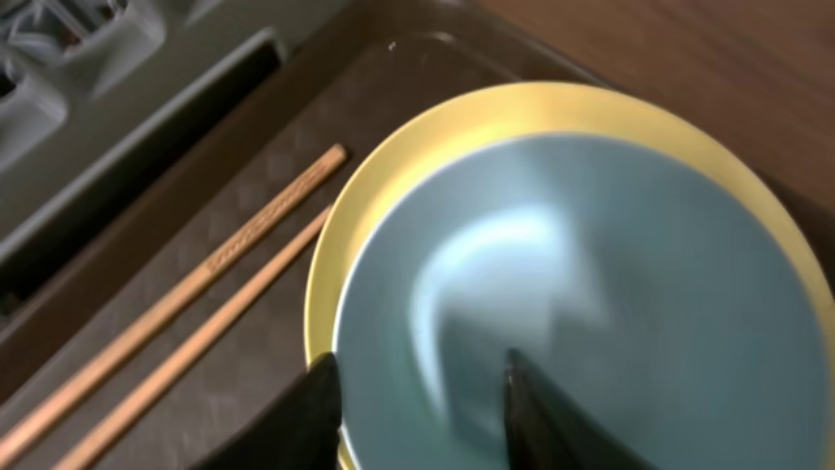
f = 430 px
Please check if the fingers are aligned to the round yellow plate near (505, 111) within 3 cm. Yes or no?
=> No
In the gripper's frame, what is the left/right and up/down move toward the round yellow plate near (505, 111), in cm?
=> 4 cm right, 4 cm up
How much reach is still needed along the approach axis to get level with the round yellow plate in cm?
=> 11 cm
